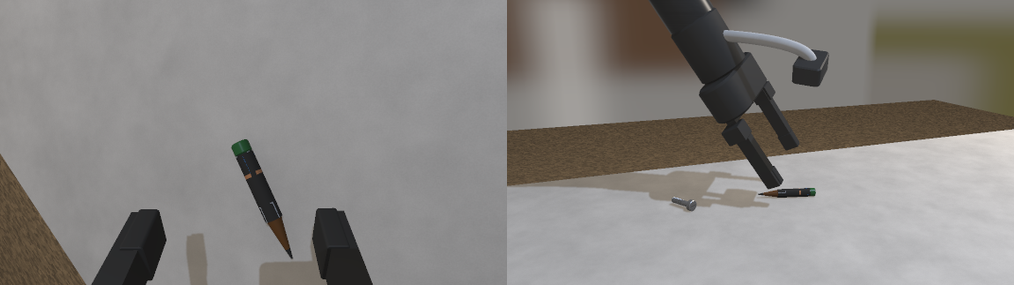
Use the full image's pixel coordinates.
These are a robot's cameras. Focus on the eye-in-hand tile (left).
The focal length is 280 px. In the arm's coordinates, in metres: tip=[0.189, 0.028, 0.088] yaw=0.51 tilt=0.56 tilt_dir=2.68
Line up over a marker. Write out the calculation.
Marker: at (261, 191)
Where the gripper would land: (261, 207)
Gap right in the picture ≈ 0.001 m
Gap up in the picture ≈ 0.011 m
Picture right, in the arm's axes = (cos(yaw), sin(yaw)) = (cos(0.51), sin(0.51)) = (0.873, 0.488)
Picture up, in the arm's axes = (-sin(yaw), cos(yaw)) = (-0.488, 0.873)
Move = gap right × picture right + gap up × picture up = 0.001 × (0.873, 0.488) + 0.011 × (-0.488, 0.873) = (-0.004, 0.010) m
Target = tip + move = (0.189, 0.028) + (-0.004, 0.010) = (0.185, 0.038) m
Distance to move = √((-0.004)² + 0.010²) = 0.011 m
Lined up before moving (within 0.02 m)? 0.011 < 0.02, so yes
